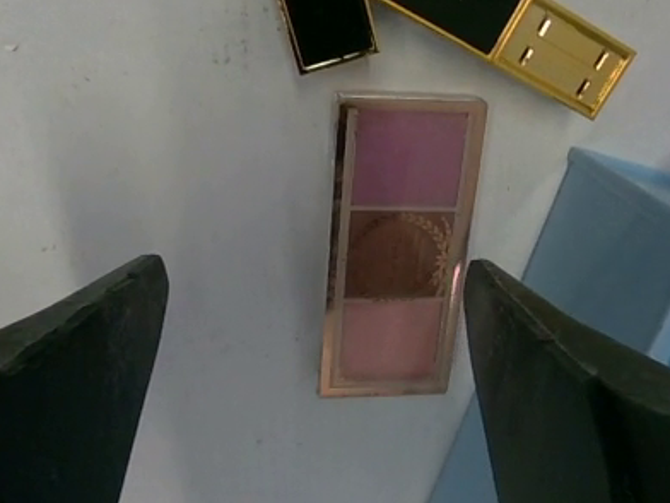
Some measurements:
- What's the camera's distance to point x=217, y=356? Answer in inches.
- 9.2 in
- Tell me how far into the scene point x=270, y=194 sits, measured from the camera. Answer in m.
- 0.210 m
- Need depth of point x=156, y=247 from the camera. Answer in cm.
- 21.3 cm
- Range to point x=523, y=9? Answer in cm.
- 17.4 cm
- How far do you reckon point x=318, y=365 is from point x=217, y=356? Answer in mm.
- 35 mm
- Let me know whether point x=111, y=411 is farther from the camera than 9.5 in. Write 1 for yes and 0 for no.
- 0
